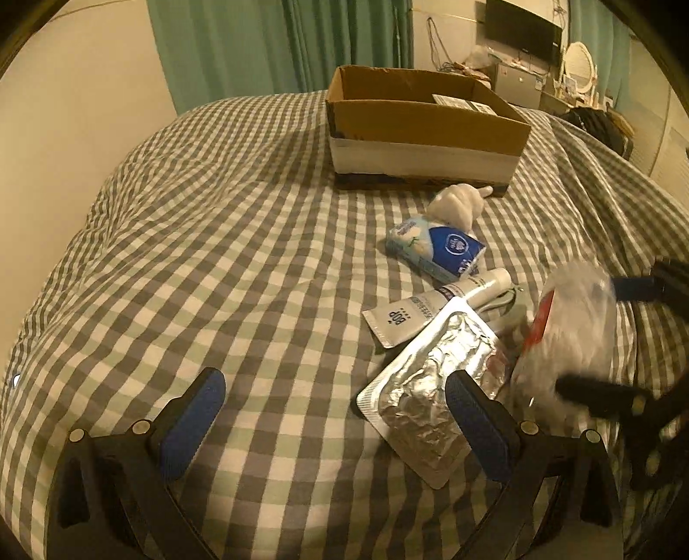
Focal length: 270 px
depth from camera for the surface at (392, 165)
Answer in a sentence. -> In this image, the depth of the surface at (392, 165) is roughly 259 millimeters.
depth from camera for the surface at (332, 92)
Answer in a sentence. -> In this image, the depth of the surface at (332, 92) is roughly 235 millimeters.
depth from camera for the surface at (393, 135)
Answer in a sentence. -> In this image, the depth of the surface at (393, 135) is roughly 230 millimeters.
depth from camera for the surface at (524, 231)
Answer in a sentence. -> In this image, the depth of the surface at (524, 231) is roughly 242 millimeters.
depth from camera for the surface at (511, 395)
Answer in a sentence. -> In this image, the depth of the surface at (511, 395) is roughly 121 millimeters.
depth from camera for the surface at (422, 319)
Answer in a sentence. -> In this image, the depth of the surface at (422, 319) is roughly 150 millimeters.
